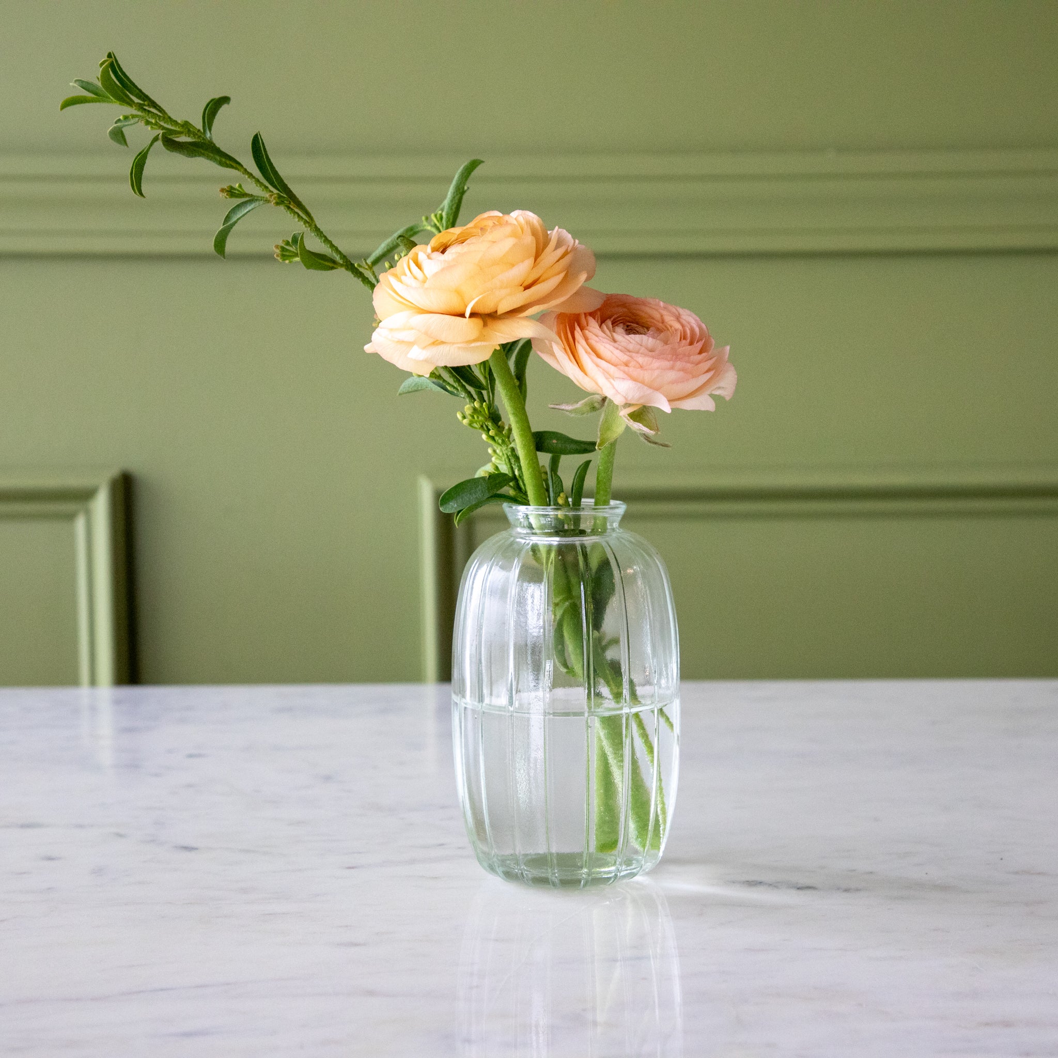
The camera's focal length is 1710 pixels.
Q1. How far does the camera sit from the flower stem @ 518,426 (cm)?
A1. 55.9 cm

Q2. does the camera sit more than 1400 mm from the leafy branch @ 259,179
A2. nope

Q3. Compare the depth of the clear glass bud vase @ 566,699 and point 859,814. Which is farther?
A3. point 859,814

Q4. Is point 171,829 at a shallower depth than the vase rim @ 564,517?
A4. nope

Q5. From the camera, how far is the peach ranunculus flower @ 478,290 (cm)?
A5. 52.1 cm

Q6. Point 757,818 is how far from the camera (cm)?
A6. 66.6 cm

